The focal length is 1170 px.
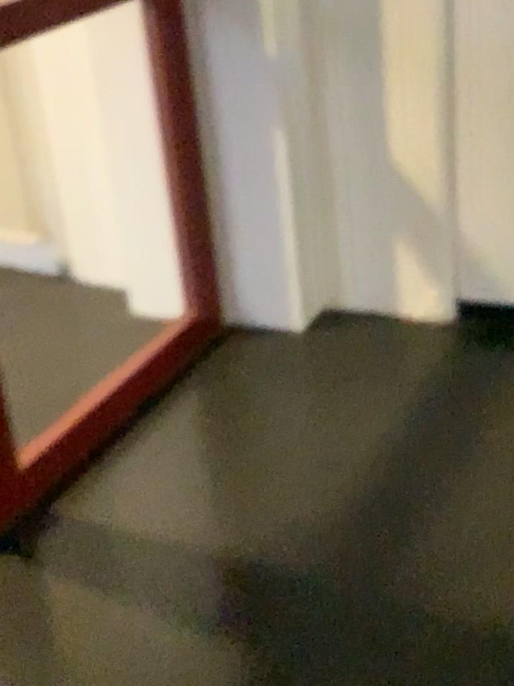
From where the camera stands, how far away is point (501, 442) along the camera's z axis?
2837 millimetres

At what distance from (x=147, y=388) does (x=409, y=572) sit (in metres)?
1.04

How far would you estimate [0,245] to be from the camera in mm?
3967

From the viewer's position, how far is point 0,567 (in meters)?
2.55

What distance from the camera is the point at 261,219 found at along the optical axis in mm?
3365

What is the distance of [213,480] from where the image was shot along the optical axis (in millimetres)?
2813

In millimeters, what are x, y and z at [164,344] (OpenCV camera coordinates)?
(-259, 4, 3306)

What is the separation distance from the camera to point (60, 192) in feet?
12.4

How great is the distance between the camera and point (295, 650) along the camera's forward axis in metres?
2.25

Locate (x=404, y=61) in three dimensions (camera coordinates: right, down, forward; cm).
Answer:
(39, -75, 309)

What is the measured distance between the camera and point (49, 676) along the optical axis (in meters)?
2.23

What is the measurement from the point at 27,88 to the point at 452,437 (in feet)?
5.72

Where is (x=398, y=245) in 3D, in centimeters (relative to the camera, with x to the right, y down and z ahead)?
(40, -28, 334)

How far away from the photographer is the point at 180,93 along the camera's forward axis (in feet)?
10.4
